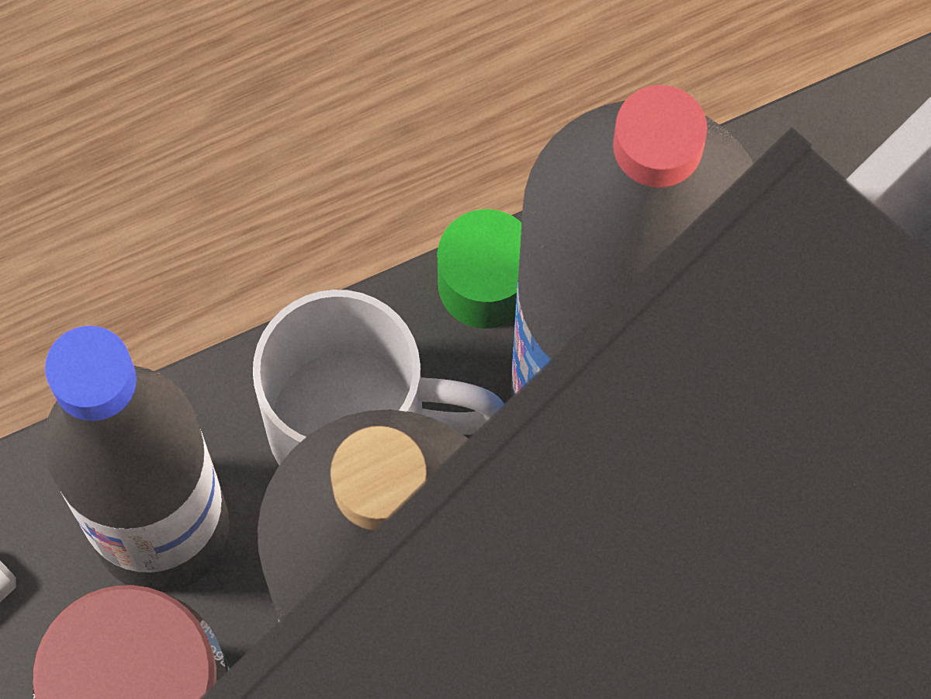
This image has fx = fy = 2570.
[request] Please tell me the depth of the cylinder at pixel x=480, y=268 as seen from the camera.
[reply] The cylinder at pixel x=480, y=268 appears at a camera distance of 112.1 cm.
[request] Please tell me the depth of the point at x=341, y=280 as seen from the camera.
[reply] The point at x=341, y=280 appears at a camera distance of 214.9 cm.
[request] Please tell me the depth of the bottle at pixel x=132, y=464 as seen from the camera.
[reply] The bottle at pixel x=132, y=464 appears at a camera distance of 95.9 cm.
